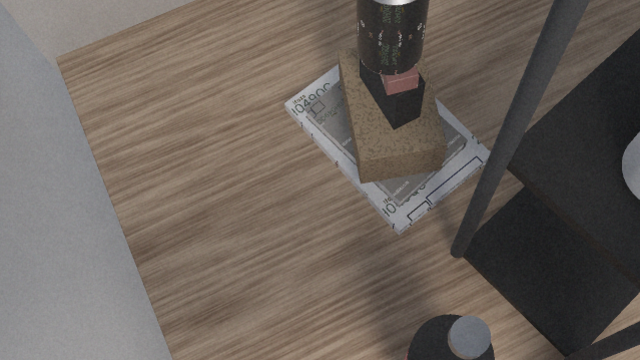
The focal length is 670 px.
Q: Work out which of the can near (x=392, y=6) and the spot at (x=333, y=160) is closer to the camera.
[A] the can near (x=392, y=6) [B] the spot at (x=333, y=160)
A: A
Q: For this image, is the camera closer to the spot at (x=566, y=240) or not, when compared with the spot at (x=557, y=118)?
[A] No [B] Yes
A: A
Q: what is distance of the spot at (x=349, y=159) to the camera
[A] 146.7 centimetres [B] 85.7 centimetres [C] 50.1 centimetres [D] 29.3 centimetres
A: B
